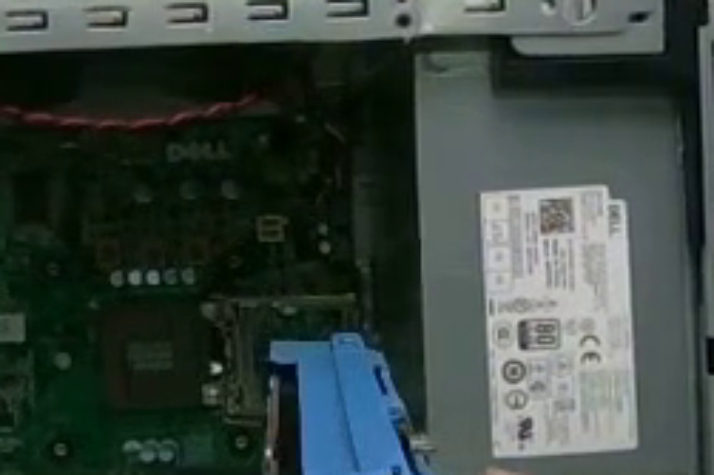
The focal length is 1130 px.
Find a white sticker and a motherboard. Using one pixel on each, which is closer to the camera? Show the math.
White sticker: at (553, 246), depth ~ 32.8 cm
Motherboard: at (29, 305), depth ~ 46.6 cm
Comparison: 32.8 < 46.6
Answer: white sticker
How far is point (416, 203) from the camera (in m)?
0.329
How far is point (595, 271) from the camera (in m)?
0.328
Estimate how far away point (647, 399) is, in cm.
32.8
